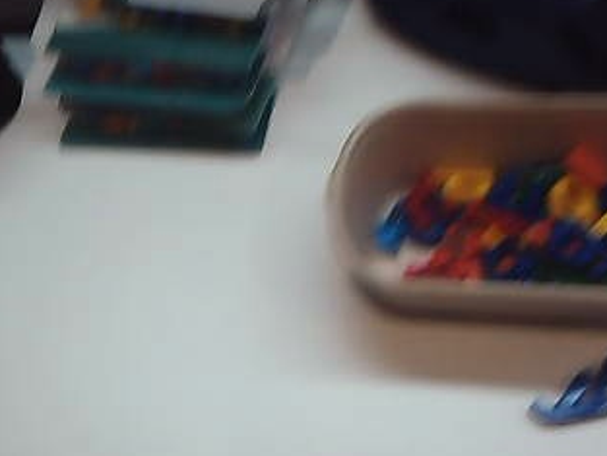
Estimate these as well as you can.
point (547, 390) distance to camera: 41.7 centimetres
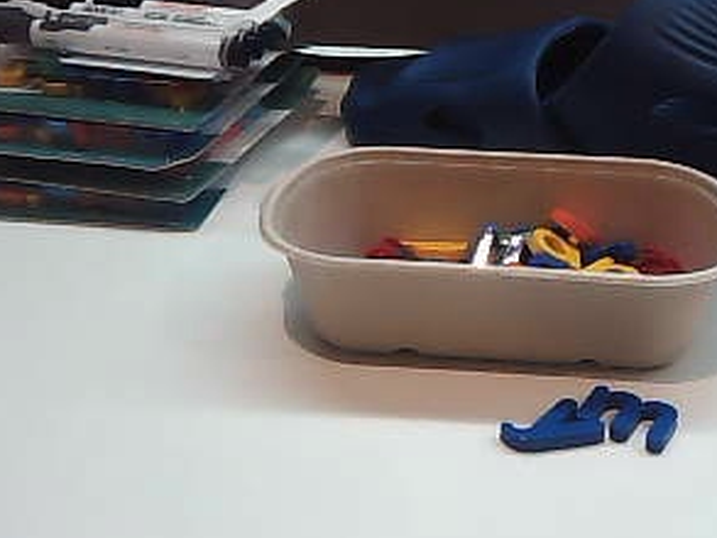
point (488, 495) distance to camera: 35.9 centimetres
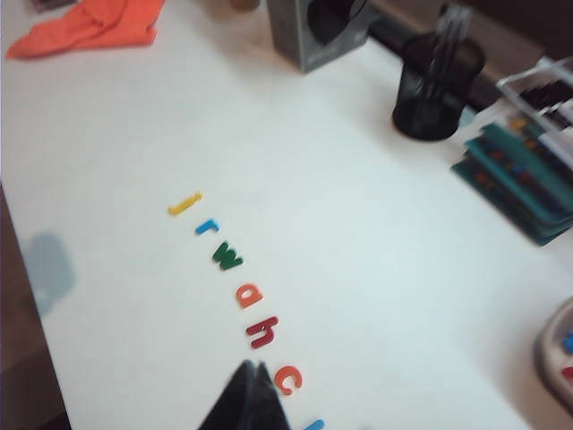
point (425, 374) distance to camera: 35.4 centimetres
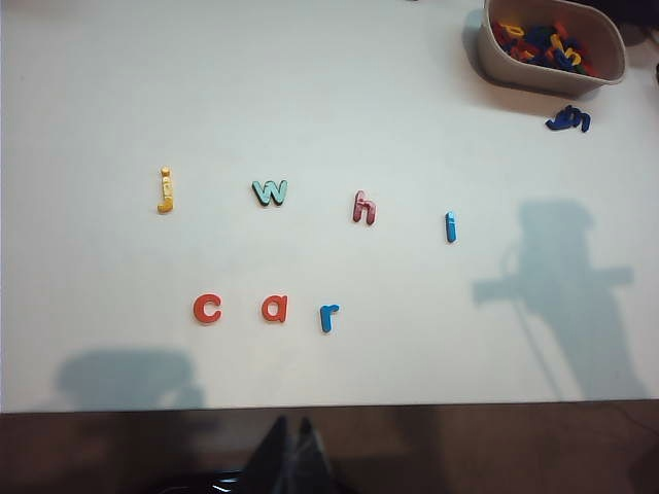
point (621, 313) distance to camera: 50.6 centimetres
